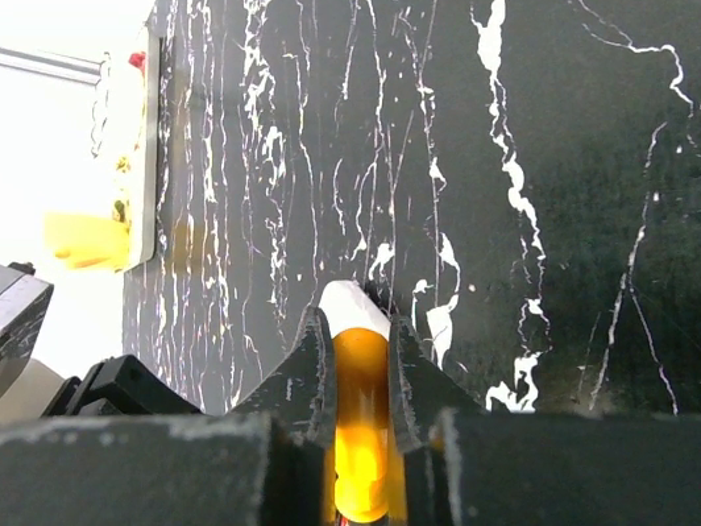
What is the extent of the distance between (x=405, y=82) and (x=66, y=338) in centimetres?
70.7

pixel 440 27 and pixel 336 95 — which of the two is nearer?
pixel 440 27

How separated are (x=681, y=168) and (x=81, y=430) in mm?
142

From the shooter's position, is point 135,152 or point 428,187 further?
point 135,152

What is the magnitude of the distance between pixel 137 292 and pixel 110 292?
138 mm

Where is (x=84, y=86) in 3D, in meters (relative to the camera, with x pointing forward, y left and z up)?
(0.827, 0.417, 0.278)

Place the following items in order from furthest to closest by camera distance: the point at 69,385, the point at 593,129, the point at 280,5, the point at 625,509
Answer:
the point at 280,5
the point at 69,385
the point at 593,129
the point at 625,509

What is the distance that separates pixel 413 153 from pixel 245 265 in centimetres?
19.0

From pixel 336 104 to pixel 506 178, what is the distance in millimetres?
130

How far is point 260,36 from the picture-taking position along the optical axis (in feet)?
1.221

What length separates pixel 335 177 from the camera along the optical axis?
0.894 ft

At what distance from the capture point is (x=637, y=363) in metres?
0.134

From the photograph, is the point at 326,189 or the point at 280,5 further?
the point at 280,5

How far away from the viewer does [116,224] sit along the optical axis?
73.6 cm

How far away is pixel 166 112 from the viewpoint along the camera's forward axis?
0.601 metres

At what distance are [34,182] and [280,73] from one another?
0.599 metres

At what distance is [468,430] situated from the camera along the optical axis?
3.6 centimetres

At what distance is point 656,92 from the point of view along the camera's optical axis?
13.3 centimetres

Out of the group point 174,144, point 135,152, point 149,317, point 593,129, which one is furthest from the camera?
point 135,152

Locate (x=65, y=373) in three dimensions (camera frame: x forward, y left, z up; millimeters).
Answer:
(748, 404, -157)

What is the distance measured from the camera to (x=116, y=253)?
71.8 cm

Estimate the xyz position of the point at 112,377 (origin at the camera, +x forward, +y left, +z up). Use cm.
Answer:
(20.3, 9.2, -4.4)

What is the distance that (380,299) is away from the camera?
23.4cm
